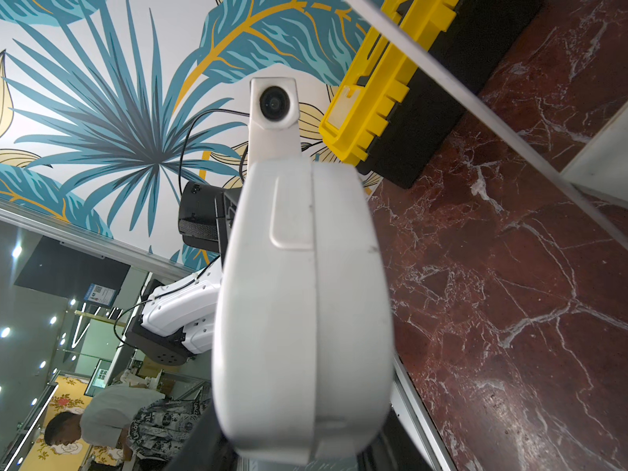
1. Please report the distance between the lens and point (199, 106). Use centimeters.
Point (199, 106) sits about 54 centimeters away.
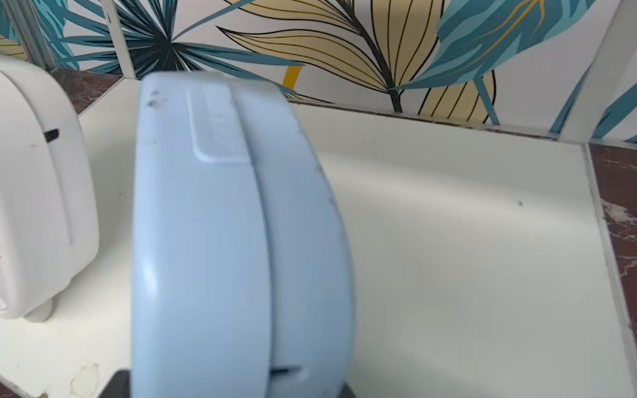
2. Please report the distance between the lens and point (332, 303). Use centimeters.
Point (332, 303) sits about 7 centimeters away.
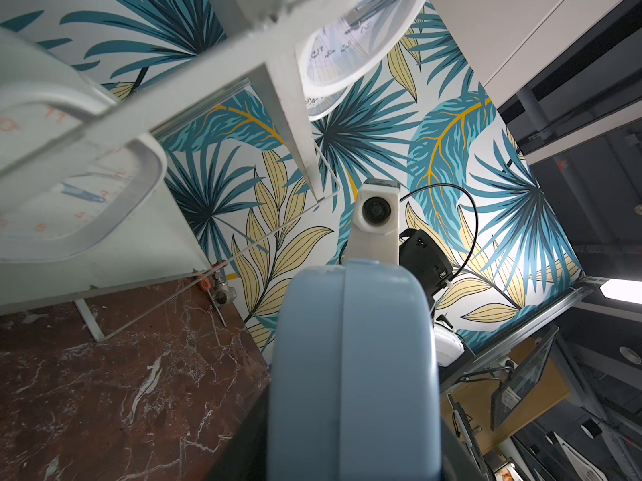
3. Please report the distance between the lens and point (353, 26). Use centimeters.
Point (353, 26) sits about 15 centimeters away.
